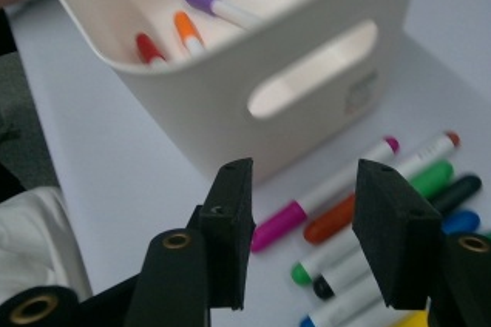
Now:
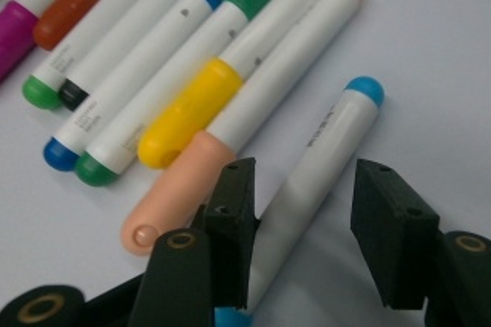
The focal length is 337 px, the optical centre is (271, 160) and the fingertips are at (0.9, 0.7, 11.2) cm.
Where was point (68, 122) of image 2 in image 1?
[321, 312]
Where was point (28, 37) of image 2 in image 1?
[297, 227]
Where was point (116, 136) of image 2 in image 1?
out of view
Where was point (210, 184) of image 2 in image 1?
out of view
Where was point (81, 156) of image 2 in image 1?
out of view
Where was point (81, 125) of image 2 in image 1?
[330, 320]
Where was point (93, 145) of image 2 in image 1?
out of view
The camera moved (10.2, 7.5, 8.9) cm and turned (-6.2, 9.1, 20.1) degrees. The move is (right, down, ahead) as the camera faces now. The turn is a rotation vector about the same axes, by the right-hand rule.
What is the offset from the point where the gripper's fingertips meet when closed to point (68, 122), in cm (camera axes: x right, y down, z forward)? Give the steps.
Match in image 1: (321, 312)
Lens distortion: small
With the camera's turn undone = (321, 312) rotated by (6.2, -9.1, -20.1) degrees = (307, 252)
Disparity in x = 307 - 68 = 239 px
Pixels from centre = 307 - 271 = 36 px
Depth = (focal length × move right - pixels from centre × move ahead) / disparity = (337 × 10.2 - 36 × 8.9) / 239 = (3437.4 - 320.4) / 239 = 3117 / 239 = 13.0 cm
Right of the camera = (x - centre x) × depth / focal length = (68 - 271) × 13.0 / 337 = -7.8 cm
Down from the camera = (y - centre y) × depth / focal length = (122 - 160) × 13.0 / 337 = -1.5 cm
Offset = (right, down, depth) - fingertips = (-7.8, -1.5, 13.0) - (0.9, 0.7, 11.2) = (-8.7, -2.2, 1.8) cm
Is that point where the fingertips would close? no
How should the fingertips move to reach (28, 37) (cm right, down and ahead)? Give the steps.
Match in image 1: (297, 227)
Lens distortion: small
With the camera's turn undone = (297, 227) rotated by (6.2, -9.1, -20.1) degrees = (259, 187)
Disparity in x = 259 - 28 = 231 px
Pixels from centre = 259 - 271 = -12 px
Depth = (focal length × move right - pixels from centre × move ahead) / disparity = (337 × 10.2 - (-12) × 8.9) / 231 = (3437.4 - (-106.8)) / 231 = 3544.2 / 231 = 15.3 cm
Right of the camera = (x - centre x) × depth / focal length = (28 - 271) × 15.3 / 337 = -11.0 cm
Down from the camera = (y - centre y) × depth / focal length = (37 - 160) × 15.3 / 337 = -5.6 cm
Offset = (right, down, depth) - fingertips = (-11.0, -5.6, 15.3) - (0.9, 0.7, 11.2) = (-11.9, -6.3, 4.1) cm
Is that point where the fingertips would close? no
